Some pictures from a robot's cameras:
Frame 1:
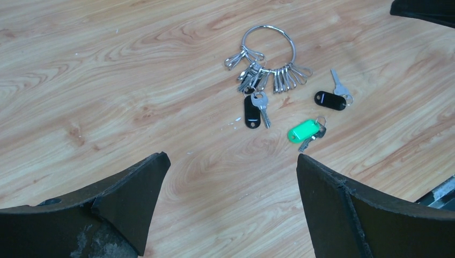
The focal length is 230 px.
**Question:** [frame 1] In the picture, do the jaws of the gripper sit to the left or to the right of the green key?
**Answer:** left

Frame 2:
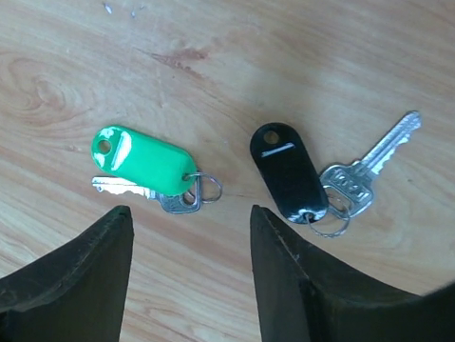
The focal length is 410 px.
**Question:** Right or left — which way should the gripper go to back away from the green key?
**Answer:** right

